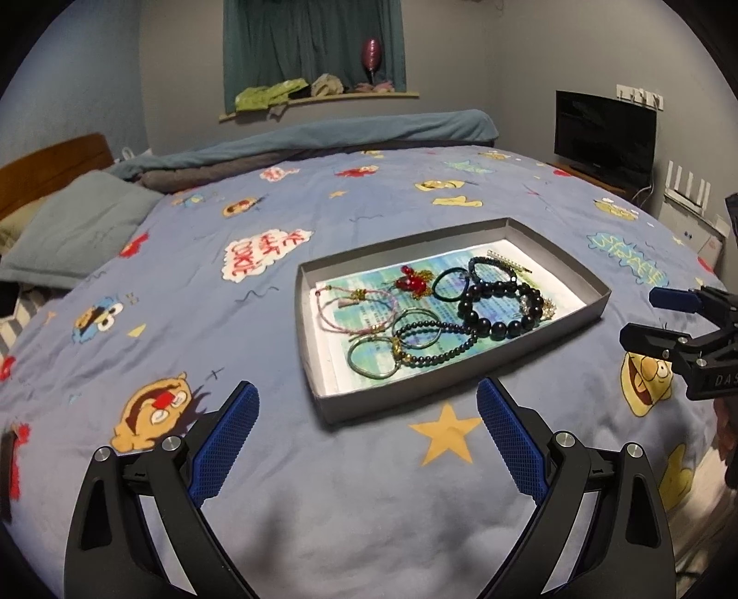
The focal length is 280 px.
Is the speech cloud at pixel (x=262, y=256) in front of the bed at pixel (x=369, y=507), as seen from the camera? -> no
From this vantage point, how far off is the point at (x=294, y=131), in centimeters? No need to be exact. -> 100
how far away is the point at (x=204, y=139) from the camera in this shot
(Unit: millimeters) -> 1684
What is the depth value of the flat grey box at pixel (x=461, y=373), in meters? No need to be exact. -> 0.19
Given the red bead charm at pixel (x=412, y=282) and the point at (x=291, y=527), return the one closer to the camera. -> point at (x=291, y=527)
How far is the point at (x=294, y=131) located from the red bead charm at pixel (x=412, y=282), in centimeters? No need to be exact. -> 105
